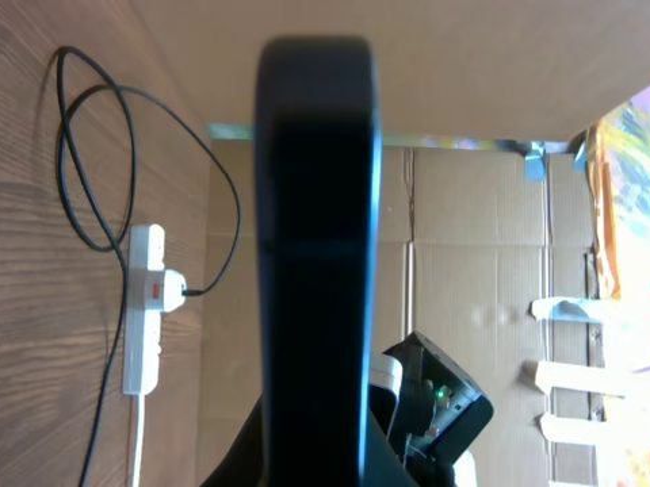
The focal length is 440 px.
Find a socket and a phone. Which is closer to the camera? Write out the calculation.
Socket: at (145, 310), depth ≈ 52.5 cm
Phone: at (317, 232), depth ≈ 5.1 cm
Depths: 5.1 < 52.5
Closer: phone
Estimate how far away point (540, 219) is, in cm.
96.3
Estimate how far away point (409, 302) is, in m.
0.943
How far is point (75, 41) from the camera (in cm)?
39.6
